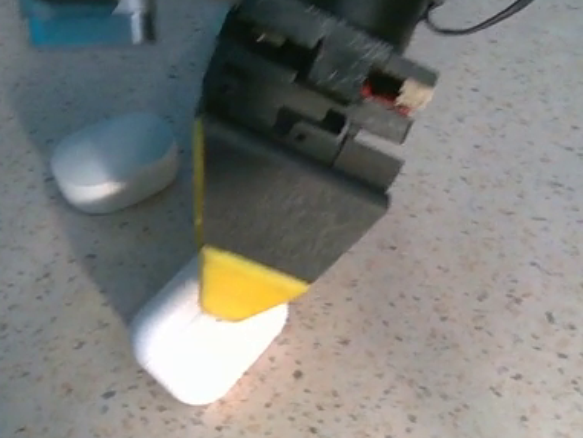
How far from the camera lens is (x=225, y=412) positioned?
0.735 feet

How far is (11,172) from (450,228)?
0.722ft

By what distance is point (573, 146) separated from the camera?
319 millimetres

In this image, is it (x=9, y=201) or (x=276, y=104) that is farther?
(x=9, y=201)

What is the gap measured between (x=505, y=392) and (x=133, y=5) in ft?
0.634

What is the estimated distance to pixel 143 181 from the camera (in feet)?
0.902

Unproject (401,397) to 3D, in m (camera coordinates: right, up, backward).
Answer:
(0.043, -0.069, -0.230)

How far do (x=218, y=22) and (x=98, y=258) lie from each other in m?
0.189

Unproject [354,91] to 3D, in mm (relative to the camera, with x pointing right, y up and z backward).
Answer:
(17, 35, -165)

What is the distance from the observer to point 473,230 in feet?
0.926

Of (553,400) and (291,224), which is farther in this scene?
(553,400)

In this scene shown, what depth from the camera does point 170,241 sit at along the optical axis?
0.275 m

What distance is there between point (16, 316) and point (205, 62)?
0.187m

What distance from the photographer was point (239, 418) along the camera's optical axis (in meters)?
0.223

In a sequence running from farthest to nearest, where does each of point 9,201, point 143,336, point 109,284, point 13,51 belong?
1. point 13,51
2. point 9,201
3. point 109,284
4. point 143,336

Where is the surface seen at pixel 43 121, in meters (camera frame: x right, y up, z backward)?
(-0.136, 0.053, -0.324)

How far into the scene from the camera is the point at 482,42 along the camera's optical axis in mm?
376

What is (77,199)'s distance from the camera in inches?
10.59

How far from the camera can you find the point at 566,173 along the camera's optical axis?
30.7 centimetres

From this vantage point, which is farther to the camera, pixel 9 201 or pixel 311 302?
pixel 9 201

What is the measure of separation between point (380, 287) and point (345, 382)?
48mm

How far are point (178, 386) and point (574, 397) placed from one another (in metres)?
0.153

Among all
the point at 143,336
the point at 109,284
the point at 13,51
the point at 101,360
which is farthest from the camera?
the point at 13,51
